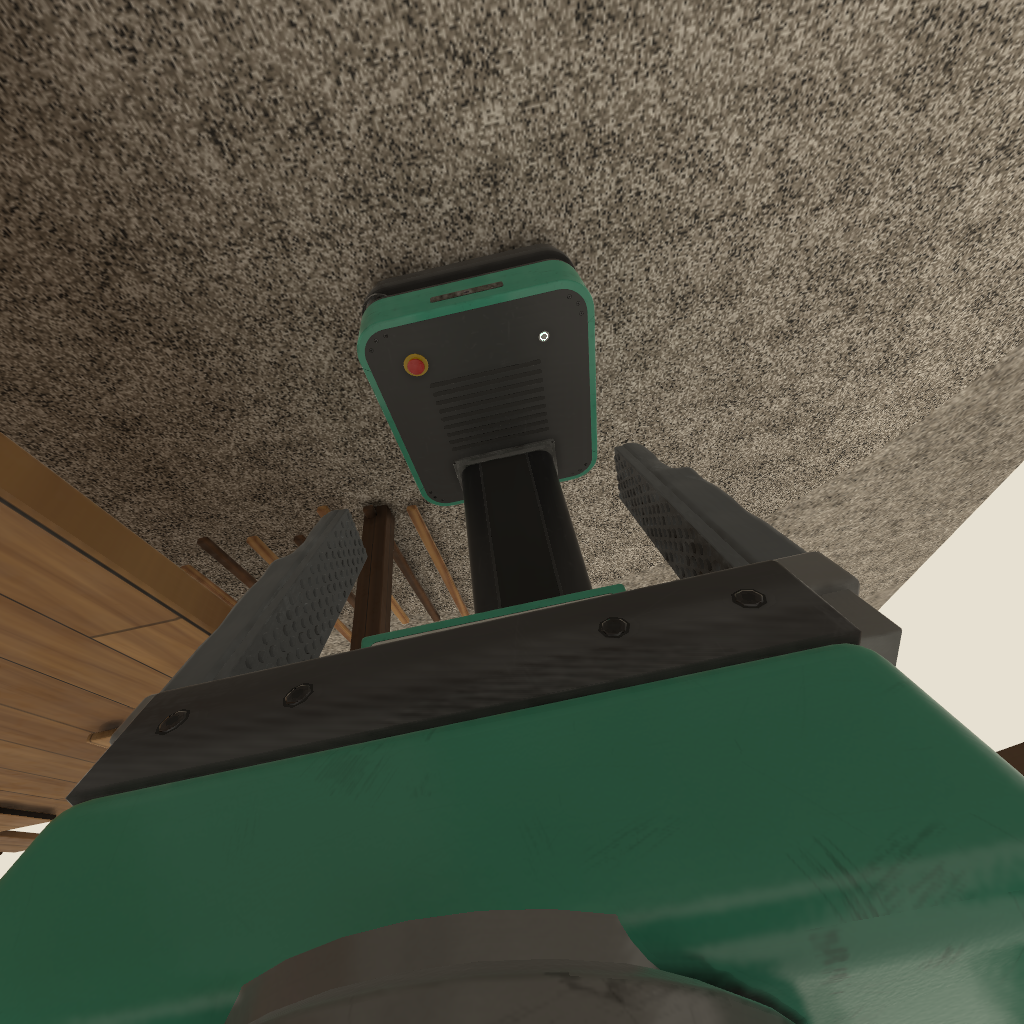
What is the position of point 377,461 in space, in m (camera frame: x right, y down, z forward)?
(-0.415, -0.156, 1.366)

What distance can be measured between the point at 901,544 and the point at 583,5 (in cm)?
258.2

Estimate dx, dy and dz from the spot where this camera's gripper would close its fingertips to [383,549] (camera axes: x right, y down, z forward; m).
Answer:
(-0.388, 0.120, 1.191)

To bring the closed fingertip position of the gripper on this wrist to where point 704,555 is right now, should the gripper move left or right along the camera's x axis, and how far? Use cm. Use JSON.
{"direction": "right", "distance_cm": 5.7}

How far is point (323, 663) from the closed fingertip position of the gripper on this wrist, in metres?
0.12

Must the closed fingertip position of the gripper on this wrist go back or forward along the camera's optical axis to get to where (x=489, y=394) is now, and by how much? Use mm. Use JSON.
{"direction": "forward", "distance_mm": 766}

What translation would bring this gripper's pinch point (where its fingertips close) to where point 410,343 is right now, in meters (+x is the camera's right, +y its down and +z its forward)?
(-0.183, -0.317, 0.659)

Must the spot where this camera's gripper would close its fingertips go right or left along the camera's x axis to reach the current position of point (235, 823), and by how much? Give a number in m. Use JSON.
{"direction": "left", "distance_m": 0.021}

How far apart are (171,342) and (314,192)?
1.615 feet

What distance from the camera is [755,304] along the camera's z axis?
3.801 feet

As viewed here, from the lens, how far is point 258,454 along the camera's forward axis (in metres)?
1.28

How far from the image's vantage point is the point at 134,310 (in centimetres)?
96.3

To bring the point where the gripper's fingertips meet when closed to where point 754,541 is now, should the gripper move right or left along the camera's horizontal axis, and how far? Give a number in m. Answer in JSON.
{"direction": "right", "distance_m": 0.064}

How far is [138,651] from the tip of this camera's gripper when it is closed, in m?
0.67

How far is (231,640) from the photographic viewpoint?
0.353 ft

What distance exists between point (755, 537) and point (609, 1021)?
9.0 centimetres

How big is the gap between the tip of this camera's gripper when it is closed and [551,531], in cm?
72.2

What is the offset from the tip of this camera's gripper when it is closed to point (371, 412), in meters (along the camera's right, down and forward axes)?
(-0.381, -0.274, 1.049)

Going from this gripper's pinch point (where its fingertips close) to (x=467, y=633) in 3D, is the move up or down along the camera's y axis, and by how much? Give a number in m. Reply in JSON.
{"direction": "down", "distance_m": 0.024}

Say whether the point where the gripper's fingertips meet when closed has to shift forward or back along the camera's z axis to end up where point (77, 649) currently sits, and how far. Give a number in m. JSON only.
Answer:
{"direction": "forward", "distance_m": 0.388}
